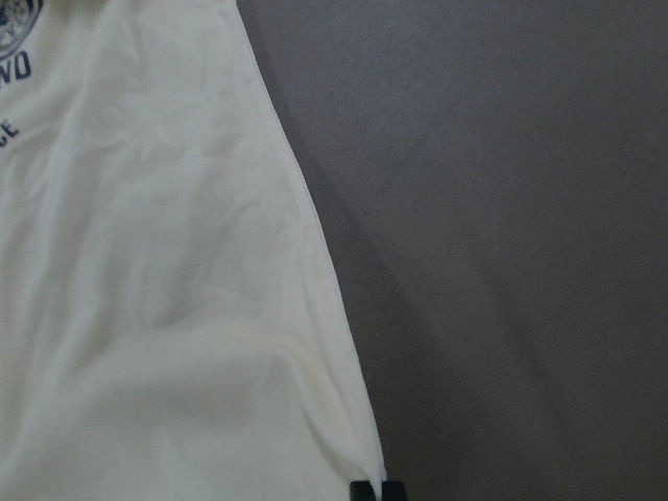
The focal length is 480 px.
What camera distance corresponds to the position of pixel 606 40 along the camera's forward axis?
0.758ft

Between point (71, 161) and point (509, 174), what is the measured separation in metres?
0.206

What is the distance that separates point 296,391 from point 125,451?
7.5 cm

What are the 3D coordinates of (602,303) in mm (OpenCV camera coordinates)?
(112, 23, 202)

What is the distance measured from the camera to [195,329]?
20.7 centimetres

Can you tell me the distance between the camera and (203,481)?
0.632ft

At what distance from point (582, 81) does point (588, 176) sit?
0.157 feet

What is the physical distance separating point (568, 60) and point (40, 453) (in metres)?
0.293

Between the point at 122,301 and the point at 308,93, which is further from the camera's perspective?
the point at 308,93

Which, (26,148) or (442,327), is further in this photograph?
(26,148)

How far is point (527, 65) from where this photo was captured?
0.759 feet

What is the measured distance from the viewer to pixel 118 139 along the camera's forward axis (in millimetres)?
232

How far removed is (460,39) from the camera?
0.237 metres

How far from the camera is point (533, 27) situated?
0.236 metres

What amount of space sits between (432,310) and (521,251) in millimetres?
47

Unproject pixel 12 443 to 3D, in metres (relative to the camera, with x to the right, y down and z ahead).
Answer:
(-0.135, 0.081, 0.200)

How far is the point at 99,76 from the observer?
0.242 m

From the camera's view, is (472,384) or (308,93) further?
(308,93)

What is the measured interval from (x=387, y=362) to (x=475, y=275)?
53 mm

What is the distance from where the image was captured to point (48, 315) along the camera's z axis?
21.3 cm

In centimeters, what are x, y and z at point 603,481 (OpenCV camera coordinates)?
(10.4, 9.0, 18.5)
